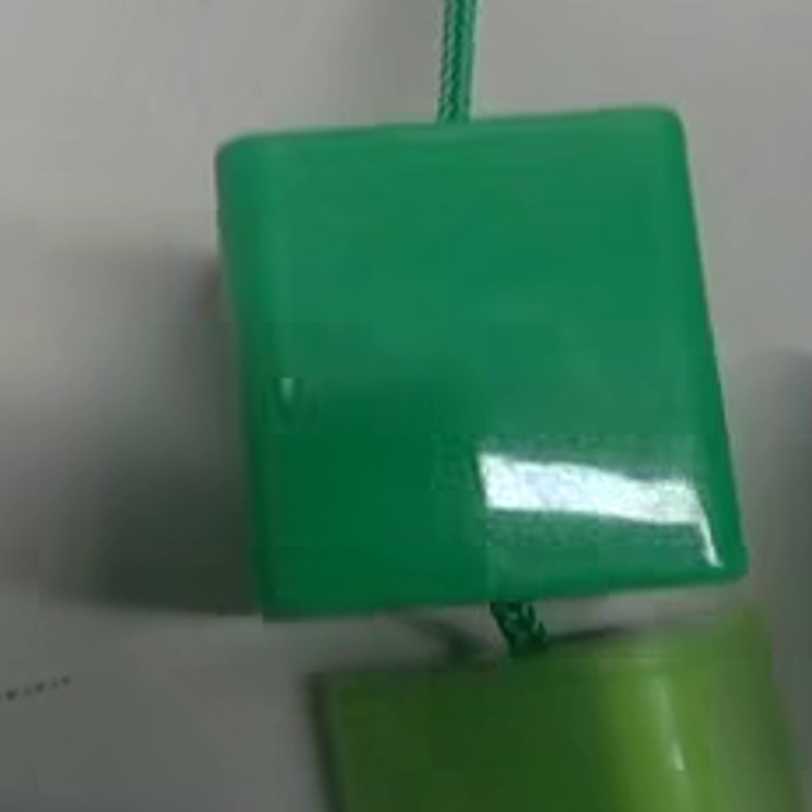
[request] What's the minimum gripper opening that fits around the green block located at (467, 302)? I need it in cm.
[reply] Around 2.8 cm
